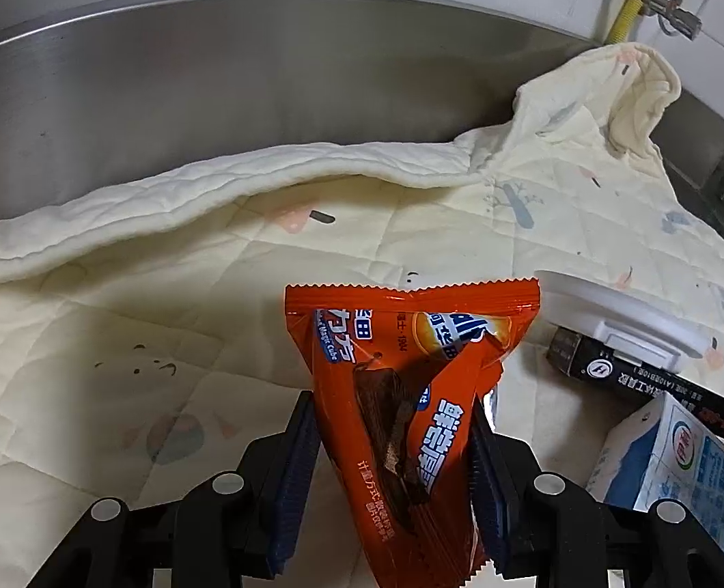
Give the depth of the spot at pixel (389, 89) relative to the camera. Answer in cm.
around 24.2 centimeters

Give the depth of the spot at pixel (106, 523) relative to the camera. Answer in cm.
around 6.1 centimeters

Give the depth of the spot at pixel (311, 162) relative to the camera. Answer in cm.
around 16.1 centimeters

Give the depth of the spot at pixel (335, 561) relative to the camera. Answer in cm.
around 11.9 centimeters

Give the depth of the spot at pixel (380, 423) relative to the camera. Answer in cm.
around 10.6 centimeters

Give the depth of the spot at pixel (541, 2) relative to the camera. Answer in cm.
around 27.7 centimeters

